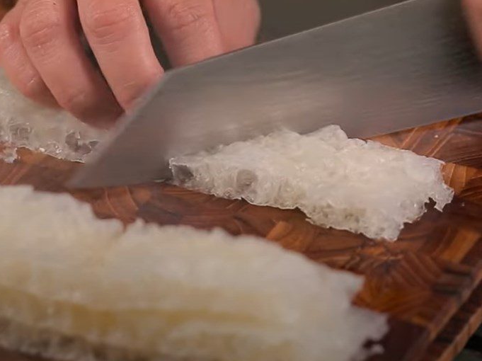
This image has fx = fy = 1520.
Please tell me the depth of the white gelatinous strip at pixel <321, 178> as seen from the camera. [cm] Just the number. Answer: 50.0
